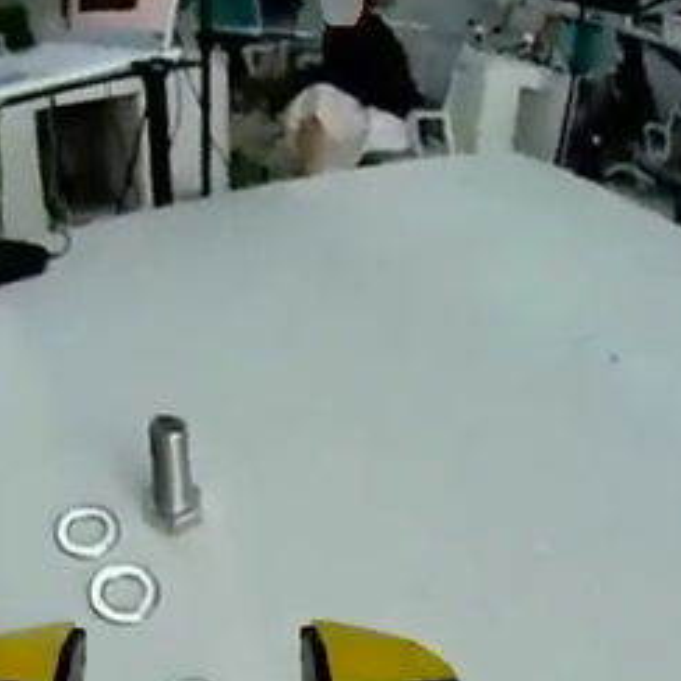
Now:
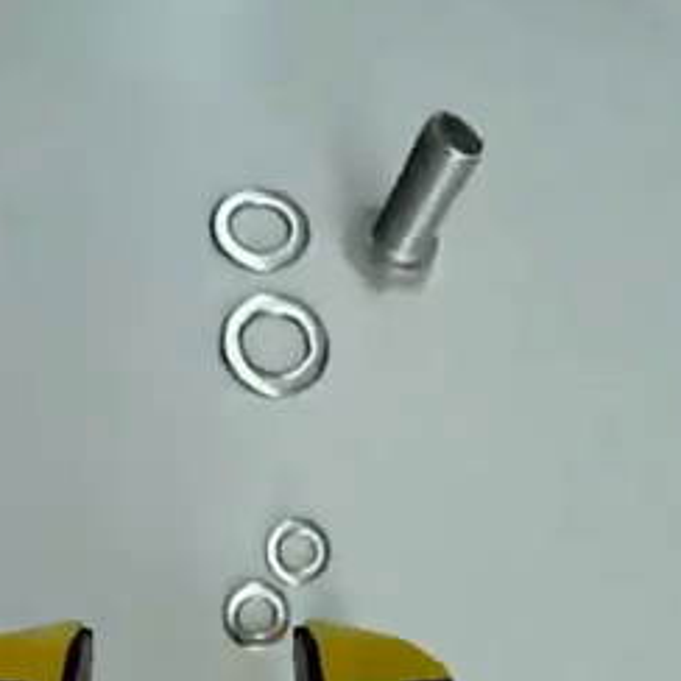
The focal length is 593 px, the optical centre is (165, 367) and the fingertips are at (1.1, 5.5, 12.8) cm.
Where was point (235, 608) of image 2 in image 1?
out of view
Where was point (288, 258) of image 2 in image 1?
[112, 541]
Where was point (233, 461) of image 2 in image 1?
[130, 666]
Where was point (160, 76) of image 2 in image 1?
out of view
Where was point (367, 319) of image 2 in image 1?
[176, 555]
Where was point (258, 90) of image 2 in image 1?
[50, 440]
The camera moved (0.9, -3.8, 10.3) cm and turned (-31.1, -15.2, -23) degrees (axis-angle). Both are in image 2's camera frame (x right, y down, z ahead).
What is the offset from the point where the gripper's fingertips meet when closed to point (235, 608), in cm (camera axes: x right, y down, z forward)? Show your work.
In image 1: out of view, so can't triangulate
Depth by eye ≈ 15.9 cm
Right of the camera ≈ 2.0 cm
Down from the camera ≈ 6.9 cm
Offset = (right, down, depth) - fingertips = (2.0, 6.9, 15.9) - (1.1, 5.5, 12.8) = (0.9, 1.4, 3.1) cm
If I closed now, would that point be between the fingertips? no
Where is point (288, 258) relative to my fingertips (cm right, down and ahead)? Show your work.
In image 1: (112, 541)
Lens distortion: too large to triangulate
Depth by eye ≈ 20.4 cm
Right of the camera ≈ 4.4 cm
Down from the camera ≈ -3.9 cm
Offset = (right, down, depth) - fingertips = (4.4, -3.9, 20.4) - (1.1, 5.5, 12.8) = (3.3, -9.4, 7.6) cm
If I closed now, would that point be between the fingertips? no
